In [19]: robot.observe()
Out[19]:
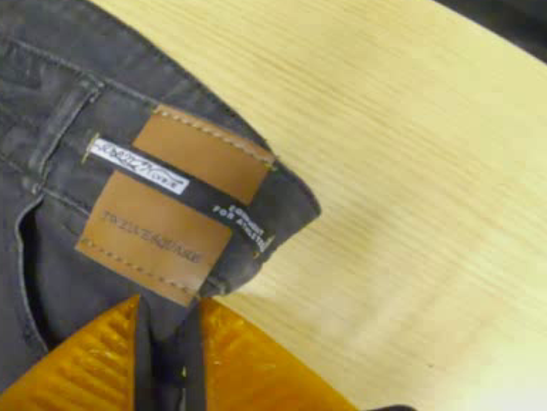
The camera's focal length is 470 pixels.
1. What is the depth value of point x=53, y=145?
I'd estimate 12.9 cm.
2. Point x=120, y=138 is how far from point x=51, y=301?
6.2 cm or so.
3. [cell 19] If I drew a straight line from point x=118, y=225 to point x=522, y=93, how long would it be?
About 16.0 cm, straight-line.
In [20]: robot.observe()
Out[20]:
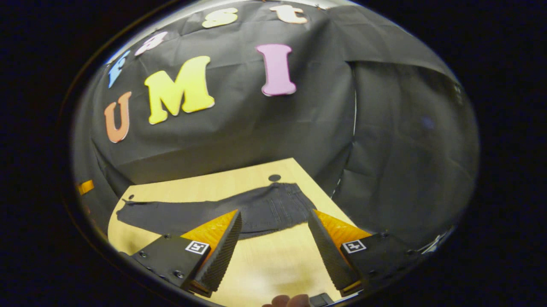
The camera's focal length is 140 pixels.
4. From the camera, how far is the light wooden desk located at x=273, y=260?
Maybe 21.6 cm.
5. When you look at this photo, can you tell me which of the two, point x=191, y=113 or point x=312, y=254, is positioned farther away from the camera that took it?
Point x=191, y=113 is further away.
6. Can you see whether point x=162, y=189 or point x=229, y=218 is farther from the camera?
Point x=162, y=189 is further.
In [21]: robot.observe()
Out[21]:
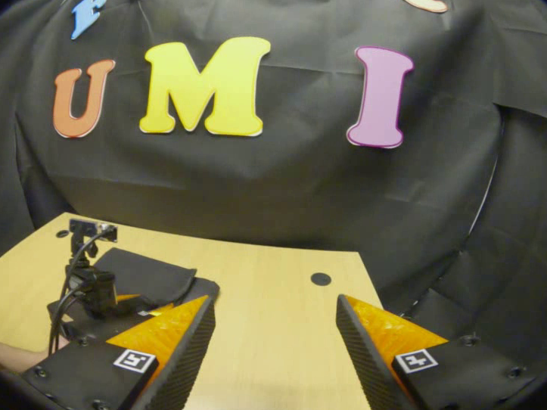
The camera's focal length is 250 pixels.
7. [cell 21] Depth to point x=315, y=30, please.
Close to 46.3 cm.
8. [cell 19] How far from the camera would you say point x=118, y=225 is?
12.6 cm or so.
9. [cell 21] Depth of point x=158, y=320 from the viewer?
About 10.6 cm.
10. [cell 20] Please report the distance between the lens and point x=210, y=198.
46.2 cm.
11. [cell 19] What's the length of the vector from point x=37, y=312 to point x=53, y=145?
approx 6.1 cm
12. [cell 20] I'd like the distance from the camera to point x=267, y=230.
Roughly 30.4 cm from the viewpoint.
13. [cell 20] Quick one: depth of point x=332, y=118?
Around 64.9 cm.
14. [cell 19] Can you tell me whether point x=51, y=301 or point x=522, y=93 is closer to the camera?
That would be point x=51, y=301.
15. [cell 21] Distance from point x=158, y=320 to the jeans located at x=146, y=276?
The distance is about 48.7 cm.
